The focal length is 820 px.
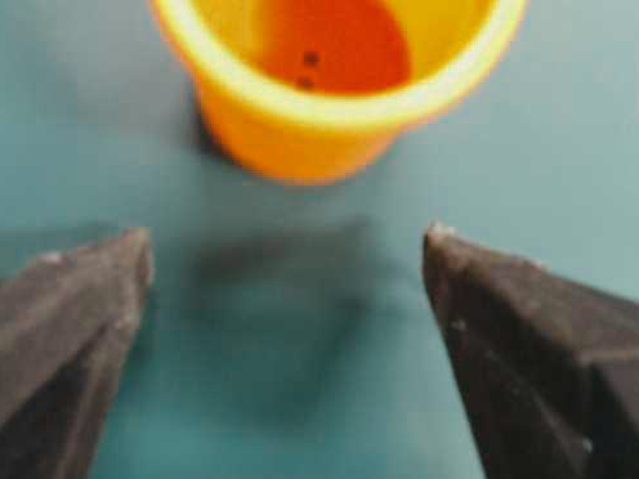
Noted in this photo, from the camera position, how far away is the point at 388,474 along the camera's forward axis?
0.17m

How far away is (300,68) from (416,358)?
0.07m

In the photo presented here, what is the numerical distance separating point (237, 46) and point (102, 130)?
0.04 m

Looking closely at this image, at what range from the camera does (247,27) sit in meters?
0.18

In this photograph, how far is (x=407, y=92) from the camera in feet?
0.39

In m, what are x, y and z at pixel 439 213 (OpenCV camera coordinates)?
(0.026, -0.006, 0.179)

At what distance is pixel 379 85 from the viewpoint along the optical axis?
0.18 metres

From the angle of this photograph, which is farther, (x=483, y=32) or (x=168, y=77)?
(x=168, y=77)

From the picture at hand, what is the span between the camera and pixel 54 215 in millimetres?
170

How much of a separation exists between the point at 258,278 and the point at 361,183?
31 millimetres

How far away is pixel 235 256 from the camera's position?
0.17 m

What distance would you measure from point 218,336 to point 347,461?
0.120 ft

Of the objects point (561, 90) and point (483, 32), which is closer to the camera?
point (483, 32)

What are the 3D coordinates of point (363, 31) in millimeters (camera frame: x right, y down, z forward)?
(10, -45, 179)

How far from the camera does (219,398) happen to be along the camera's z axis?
16.8 cm

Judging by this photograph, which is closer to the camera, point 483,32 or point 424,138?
point 483,32

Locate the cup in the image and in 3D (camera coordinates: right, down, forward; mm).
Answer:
(338, 34), at (4, -45, 180)

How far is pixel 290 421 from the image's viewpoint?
0.17 m
